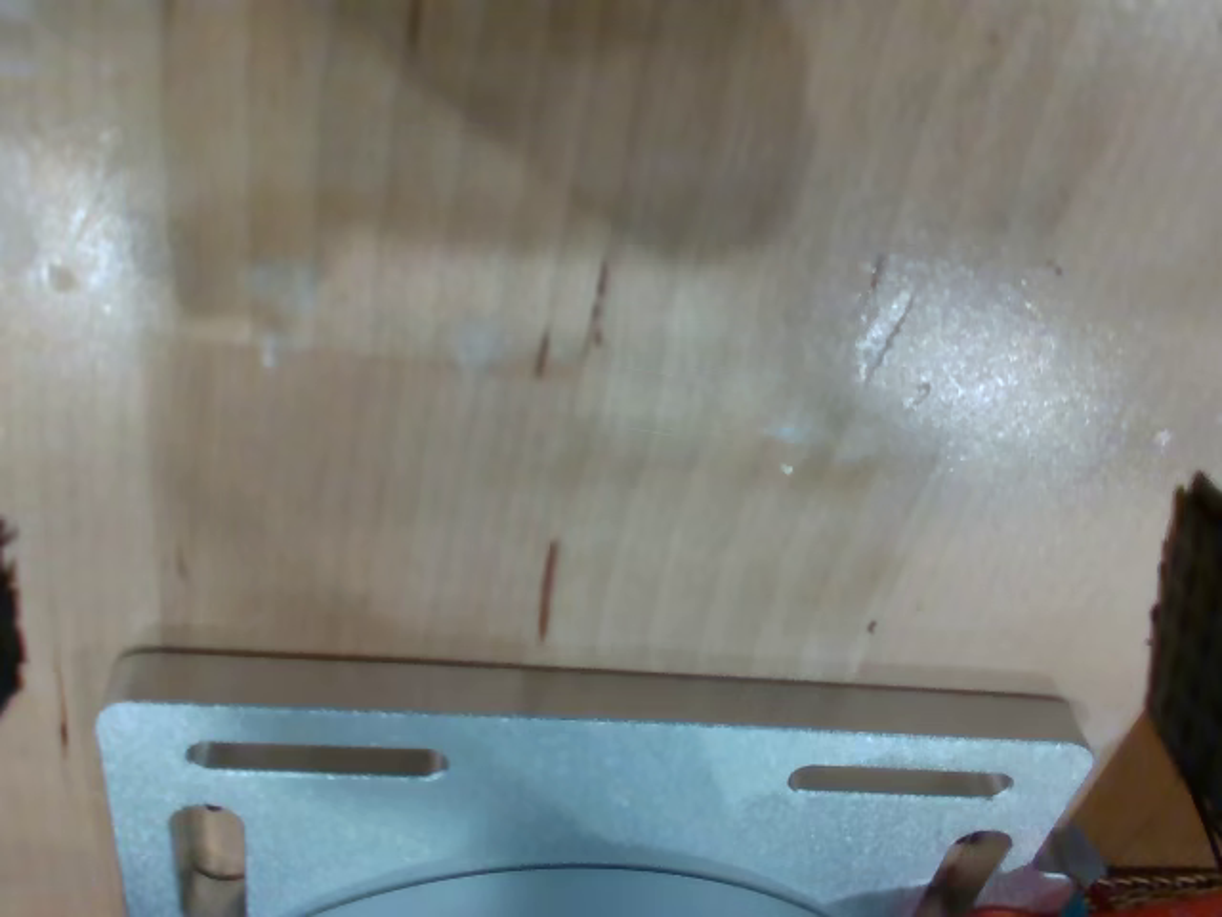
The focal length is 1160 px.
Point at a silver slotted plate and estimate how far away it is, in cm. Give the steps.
Pixel: (594, 767)
Edges: (105, 782), (1081, 782)
Size in the image = 1081 - 105 = 976 px
Actual size: about 10.9 cm
Distance from the camera = focal length * actual size / size in the image = 1160 * 10.9 / 976 = 13.0 cm
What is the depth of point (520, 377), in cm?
10.6
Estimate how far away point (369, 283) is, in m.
0.10
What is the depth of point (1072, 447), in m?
0.12
